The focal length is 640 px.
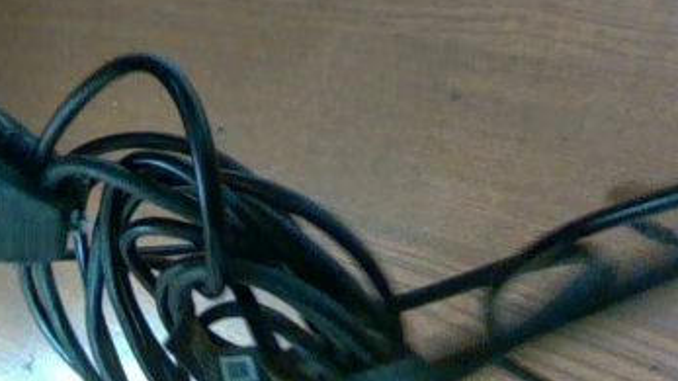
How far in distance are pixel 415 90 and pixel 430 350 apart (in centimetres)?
16.1

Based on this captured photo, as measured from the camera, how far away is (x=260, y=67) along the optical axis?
47.4 cm

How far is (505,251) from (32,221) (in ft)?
0.987

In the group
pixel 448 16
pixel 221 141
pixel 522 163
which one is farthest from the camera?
pixel 221 141

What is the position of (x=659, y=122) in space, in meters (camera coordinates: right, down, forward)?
(0.160, -0.035, 0.350)

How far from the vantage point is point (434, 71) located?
40.9 centimetres

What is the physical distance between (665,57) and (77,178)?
321mm

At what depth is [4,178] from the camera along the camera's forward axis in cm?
11.6

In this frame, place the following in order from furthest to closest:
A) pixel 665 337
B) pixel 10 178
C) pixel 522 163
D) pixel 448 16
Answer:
pixel 448 16
pixel 522 163
pixel 665 337
pixel 10 178

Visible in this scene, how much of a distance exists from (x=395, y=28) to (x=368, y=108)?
0.178 feet

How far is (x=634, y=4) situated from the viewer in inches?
14.25

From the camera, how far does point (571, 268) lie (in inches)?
14.20

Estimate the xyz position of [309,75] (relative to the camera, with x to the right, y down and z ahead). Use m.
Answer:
(-0.022, -0.081, 0.452)

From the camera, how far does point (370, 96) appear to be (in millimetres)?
429

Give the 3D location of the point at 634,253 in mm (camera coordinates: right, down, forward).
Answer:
(147, 32, 348)

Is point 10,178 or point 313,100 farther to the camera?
point 313,100

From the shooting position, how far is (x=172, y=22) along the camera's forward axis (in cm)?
52.4

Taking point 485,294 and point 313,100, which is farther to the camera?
point 313,100

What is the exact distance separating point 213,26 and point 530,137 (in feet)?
0.856

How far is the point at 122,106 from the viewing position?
1.781ft

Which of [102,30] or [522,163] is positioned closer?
[522,163]

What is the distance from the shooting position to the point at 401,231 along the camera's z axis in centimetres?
40.8

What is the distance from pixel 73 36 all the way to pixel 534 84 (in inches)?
16.96
